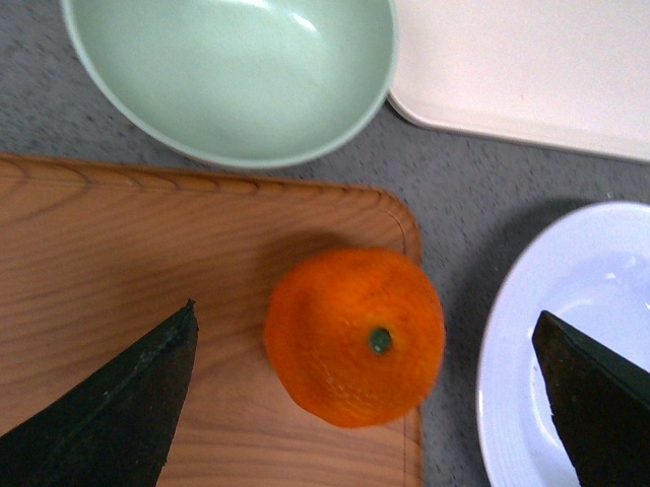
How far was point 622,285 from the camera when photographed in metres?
0.263

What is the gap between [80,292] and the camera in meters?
0.179

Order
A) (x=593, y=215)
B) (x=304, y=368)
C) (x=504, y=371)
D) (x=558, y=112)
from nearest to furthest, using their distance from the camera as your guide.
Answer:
(x=304, y=368)
(x=504, y=371)
(x=593, y=215)
(x=558, y=112)

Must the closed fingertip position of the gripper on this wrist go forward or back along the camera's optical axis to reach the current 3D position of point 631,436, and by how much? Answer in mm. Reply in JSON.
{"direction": "back", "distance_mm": 29}

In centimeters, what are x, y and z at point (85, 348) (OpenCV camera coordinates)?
(-10.5, 4.4, 17.7)

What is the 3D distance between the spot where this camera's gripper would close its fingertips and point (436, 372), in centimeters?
6.9

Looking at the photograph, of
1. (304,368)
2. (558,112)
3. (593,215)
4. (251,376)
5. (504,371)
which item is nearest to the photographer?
(304,368)

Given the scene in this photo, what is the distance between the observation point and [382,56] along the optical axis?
0.623 feet

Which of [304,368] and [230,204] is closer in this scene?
[304,368]

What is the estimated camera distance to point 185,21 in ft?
0.672

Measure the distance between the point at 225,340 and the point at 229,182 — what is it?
0.078 metres

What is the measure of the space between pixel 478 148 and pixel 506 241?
0.063m

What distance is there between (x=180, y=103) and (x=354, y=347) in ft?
0.481

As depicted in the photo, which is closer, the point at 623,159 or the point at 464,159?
the point at 464,159

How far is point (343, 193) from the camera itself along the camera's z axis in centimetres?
22.1

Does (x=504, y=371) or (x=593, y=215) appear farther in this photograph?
(x=593, y=215)

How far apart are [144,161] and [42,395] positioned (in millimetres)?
114

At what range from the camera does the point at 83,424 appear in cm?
6.3

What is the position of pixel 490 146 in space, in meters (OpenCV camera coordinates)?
(0.109, -0.068, 0.266)

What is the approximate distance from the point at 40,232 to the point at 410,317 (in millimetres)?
163

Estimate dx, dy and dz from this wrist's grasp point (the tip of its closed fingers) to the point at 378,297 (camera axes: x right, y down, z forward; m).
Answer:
(0.009, -0.001, 0.044)

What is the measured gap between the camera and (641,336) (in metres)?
0.265

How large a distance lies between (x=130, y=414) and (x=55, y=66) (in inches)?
7.81

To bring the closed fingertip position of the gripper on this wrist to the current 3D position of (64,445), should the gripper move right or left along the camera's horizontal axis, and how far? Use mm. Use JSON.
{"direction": "left", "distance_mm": 49}

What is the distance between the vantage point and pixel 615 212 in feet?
0.808

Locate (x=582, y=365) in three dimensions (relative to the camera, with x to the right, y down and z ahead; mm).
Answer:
(54, 24, 83)

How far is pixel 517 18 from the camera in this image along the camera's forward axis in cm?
28.2
